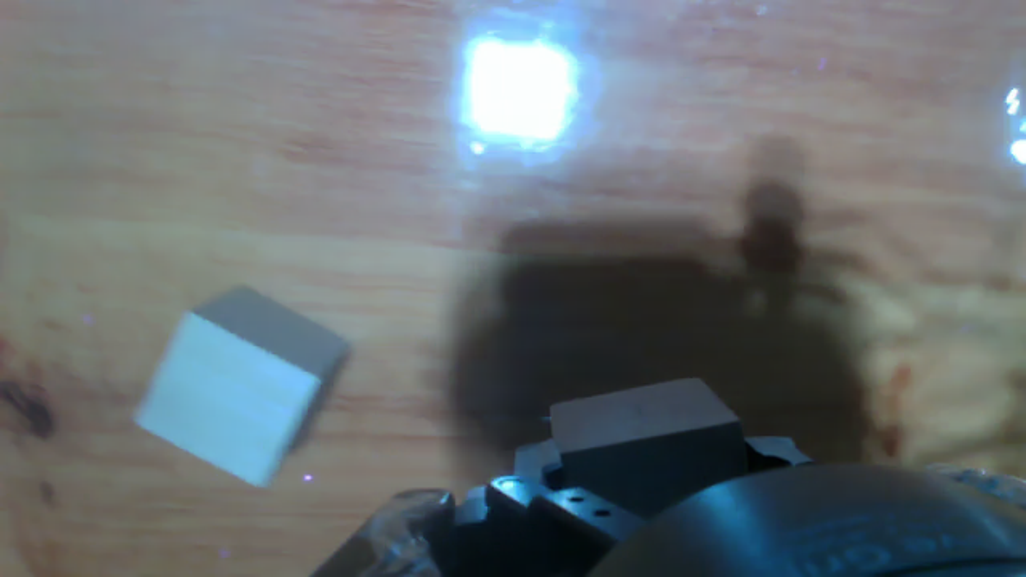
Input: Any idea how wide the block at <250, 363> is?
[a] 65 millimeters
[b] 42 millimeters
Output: a
